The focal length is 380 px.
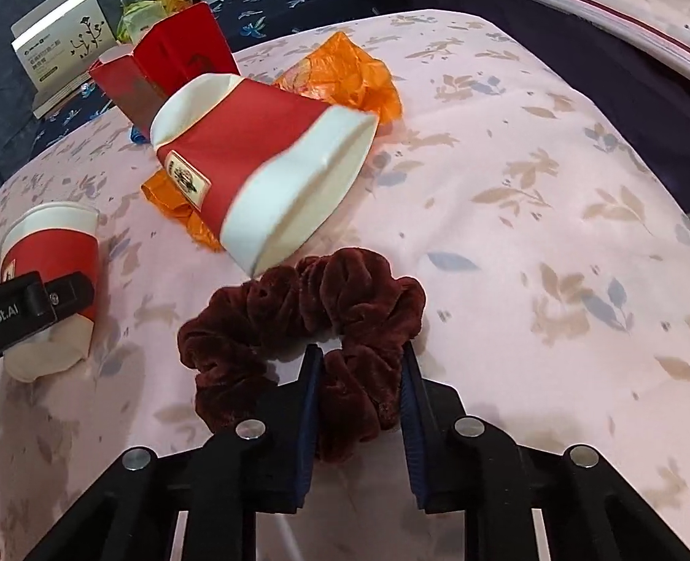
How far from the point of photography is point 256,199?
135mm

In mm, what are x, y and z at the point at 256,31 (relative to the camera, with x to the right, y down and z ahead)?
(-140, -378, 482)

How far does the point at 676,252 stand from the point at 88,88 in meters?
0.801

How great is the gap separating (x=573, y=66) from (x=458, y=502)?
0.589 meters

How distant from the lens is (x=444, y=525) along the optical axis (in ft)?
0.320

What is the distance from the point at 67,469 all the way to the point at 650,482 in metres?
0.240

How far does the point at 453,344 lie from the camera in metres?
0.130

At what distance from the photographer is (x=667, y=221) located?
5.08 inches

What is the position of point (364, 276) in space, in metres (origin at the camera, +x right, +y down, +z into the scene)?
(0.006, -0.001, 0.122)

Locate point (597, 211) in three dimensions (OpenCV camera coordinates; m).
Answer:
(0.114, -0.030, 0.143)

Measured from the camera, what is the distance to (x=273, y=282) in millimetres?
131

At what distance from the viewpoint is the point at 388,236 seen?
16.1 cm

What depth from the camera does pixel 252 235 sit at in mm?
138

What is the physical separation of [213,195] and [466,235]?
104 millimetres

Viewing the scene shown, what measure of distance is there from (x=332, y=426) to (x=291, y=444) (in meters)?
0.032

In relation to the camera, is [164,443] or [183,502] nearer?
[183,502]

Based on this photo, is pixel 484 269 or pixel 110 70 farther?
pixel 110 70

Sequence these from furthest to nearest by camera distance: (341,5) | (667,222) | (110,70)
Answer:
(341,5) > (110,70) > (667,222)

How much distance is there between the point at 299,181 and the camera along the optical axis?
136 millimetres

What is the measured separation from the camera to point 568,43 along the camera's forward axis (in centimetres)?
39.0

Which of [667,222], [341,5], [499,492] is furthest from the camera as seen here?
[341,5]

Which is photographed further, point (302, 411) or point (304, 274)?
point (304, 274)

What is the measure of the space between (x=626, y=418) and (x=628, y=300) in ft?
0.156
